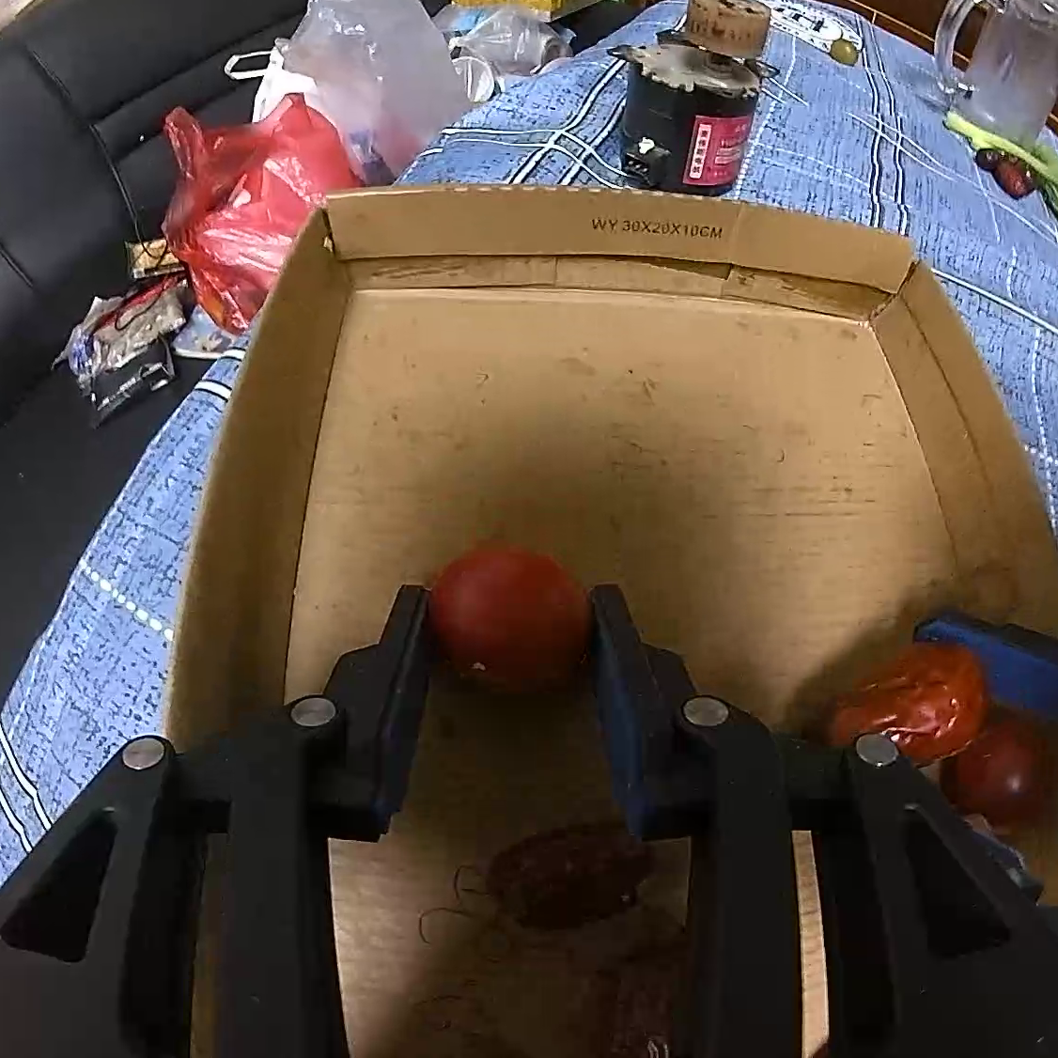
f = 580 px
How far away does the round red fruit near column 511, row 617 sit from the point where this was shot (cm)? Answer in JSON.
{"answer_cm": 10.1}

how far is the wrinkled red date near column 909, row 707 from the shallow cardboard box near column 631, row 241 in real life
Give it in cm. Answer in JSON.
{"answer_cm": 14.6}

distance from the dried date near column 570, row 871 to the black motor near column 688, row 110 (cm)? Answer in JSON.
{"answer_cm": 24.5}

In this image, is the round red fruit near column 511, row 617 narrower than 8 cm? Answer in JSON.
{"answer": true}

